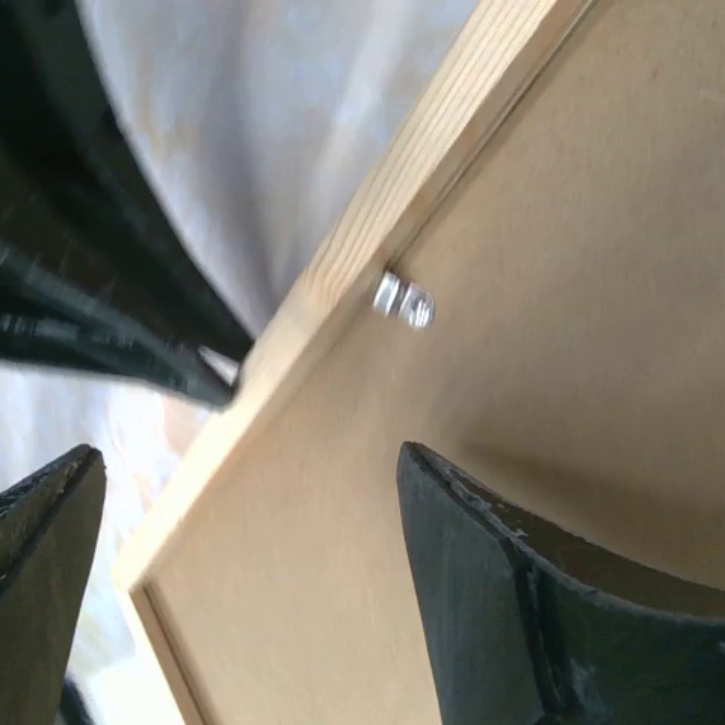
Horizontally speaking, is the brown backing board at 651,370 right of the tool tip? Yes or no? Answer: yes
